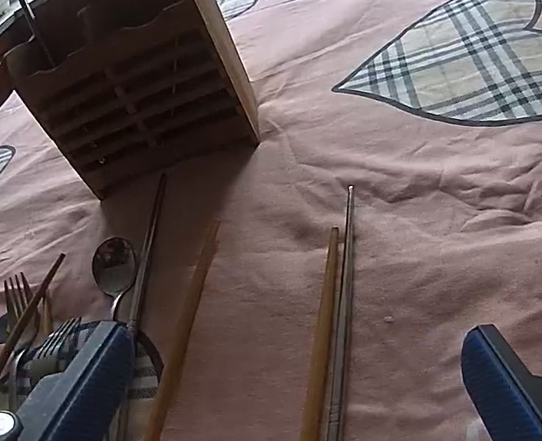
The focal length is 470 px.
**how far away is pixel [328, 6] from the camera in this shot
Give it in inches. A rough figure will do.**
19 inches

**What's the distance to pixel [280, 123] from the camera position? Give it in inches. A rough figure will do.**
14 inches

**Depth of pixel [97, 61] from the viewer? Give it in inches. A rough figure will do.**
11 inches

**How much farther than pixel [470, 210] is pixel [94, 190] from the camera? Give it in inches. A rough figure will do.**
6 inches

**So how far away from us is pixel [501, 4] in this picture? Give it in inches. A rough figure will do.**
13 inches

**Would you say pixel [422, 31] sits under 40 inches away from the camera?**
yes

